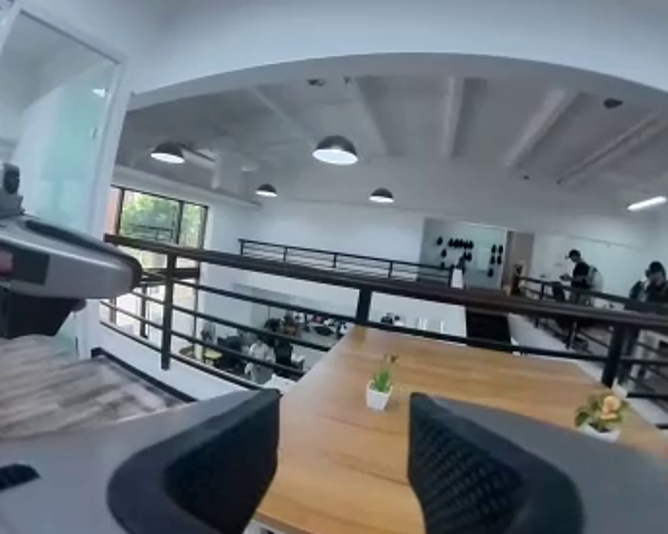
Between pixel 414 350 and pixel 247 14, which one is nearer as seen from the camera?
pixel 414 350

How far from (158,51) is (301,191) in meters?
4.636

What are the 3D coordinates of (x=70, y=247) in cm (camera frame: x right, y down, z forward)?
(-15.6, -1.0, 14.1)

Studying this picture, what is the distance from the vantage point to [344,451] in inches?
18.67

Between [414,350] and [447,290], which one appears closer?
[414,350]

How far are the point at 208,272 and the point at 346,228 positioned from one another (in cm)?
351.0

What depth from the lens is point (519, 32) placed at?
1.070 metres

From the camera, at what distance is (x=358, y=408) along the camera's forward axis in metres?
0.623

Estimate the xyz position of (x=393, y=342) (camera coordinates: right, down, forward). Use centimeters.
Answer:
(23.0, 29.7, 111.6)

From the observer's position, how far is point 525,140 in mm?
4142

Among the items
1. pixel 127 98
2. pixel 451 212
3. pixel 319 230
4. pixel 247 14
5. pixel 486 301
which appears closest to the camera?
pixel 486 301

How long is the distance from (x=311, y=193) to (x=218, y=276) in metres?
2.973

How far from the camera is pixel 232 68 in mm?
1577

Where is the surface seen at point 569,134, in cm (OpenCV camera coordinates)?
(368.1, -202.8, 354.6)

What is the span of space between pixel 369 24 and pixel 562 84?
3.606ft

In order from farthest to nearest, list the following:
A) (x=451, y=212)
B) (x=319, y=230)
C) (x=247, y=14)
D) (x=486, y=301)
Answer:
(x=319, y=230)
(x=451, y=212)
(x=247, y=14)
(x=486, y=301)

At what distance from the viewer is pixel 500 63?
1.151 meters

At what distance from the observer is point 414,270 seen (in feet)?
20.602

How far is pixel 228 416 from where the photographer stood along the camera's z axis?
7.7 centimetres

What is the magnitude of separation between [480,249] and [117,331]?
651.4 cm

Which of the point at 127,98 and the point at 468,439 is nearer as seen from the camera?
the point at 468,439

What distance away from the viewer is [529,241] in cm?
576.1

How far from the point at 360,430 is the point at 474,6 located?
192.6 centimetres
